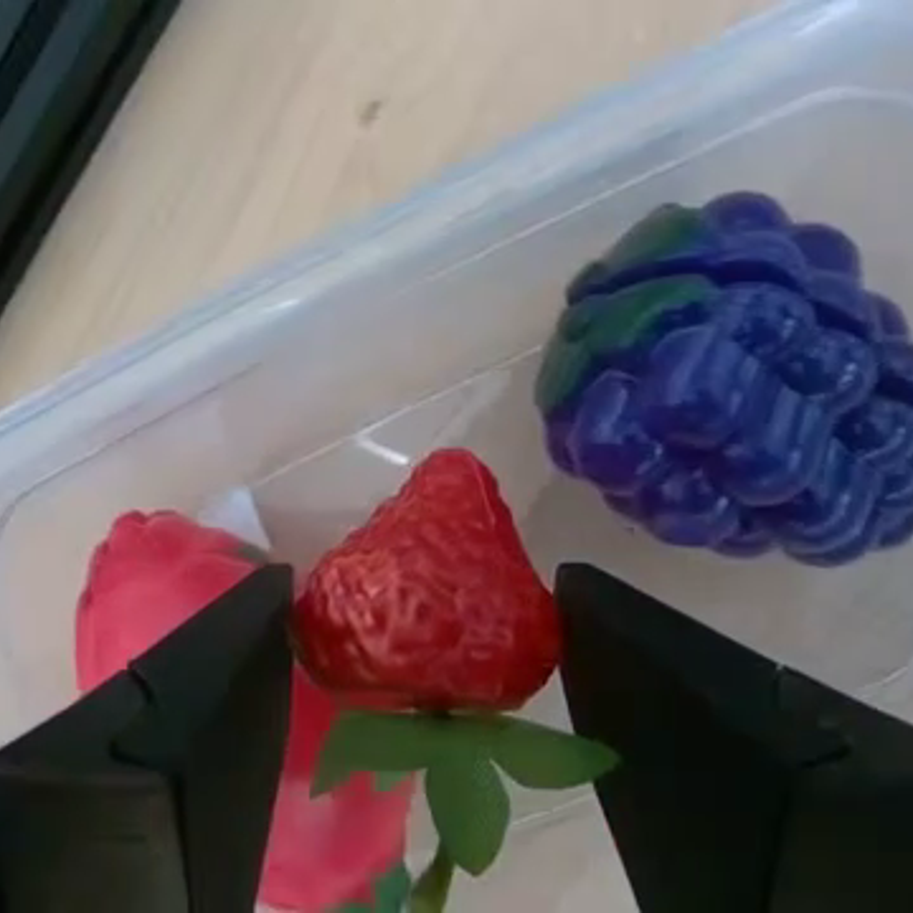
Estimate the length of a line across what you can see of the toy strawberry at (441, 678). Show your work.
Real size ≈ 3.3 cm
Opposite edges: (338, 549), (530, 788)
Size in pixels = √((530 - 338)² + (788 - 549)²) = 307 px
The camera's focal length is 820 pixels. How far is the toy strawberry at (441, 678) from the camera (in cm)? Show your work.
Depth = focal length · real size / size in pixels = 820 · 3.3 / 307 = 8.8 cm
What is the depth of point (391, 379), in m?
0.15
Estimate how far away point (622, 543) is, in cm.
15.1
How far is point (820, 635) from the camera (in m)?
0.14
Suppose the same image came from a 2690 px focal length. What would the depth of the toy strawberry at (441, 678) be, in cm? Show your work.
Depth = focal length · real size / size in pixels = 2690 · 3.3 / 307 = 28.9 cm
